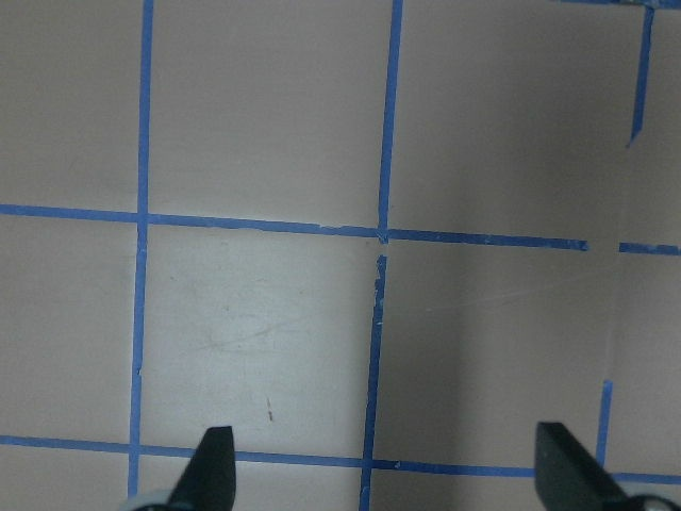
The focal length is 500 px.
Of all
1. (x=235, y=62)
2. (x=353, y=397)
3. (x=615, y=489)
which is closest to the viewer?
(x=615, y=489)

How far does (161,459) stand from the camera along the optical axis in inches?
20.08

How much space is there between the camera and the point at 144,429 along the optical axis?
50.7 cm

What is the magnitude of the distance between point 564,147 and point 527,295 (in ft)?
0.486

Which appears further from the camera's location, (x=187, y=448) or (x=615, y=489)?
(x=187, y=448)

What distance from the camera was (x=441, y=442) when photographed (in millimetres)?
515

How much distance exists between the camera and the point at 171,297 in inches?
19.28

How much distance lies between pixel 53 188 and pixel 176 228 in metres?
0.122

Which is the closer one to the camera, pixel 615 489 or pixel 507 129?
pixel 615 489

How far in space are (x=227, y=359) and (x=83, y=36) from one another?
0.331 metres

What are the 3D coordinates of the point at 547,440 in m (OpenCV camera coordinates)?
(0.054, 0.050, 0.134)

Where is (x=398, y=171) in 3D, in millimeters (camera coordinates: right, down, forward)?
(47, -81, 477)

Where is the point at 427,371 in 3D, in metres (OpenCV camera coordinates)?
(0.079, 0.116, 0.504)

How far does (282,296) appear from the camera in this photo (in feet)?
1.610

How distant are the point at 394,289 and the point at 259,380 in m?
0.164

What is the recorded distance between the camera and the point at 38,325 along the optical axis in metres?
0.491

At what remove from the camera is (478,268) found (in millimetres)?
492

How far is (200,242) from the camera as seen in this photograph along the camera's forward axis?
1.585ft

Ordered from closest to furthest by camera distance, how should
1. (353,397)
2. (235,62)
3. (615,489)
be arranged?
(615,489)
(235,62)
(353,397)

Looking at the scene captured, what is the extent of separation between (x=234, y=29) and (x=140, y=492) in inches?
18.49

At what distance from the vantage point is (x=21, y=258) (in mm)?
483

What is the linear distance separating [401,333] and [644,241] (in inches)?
10.14
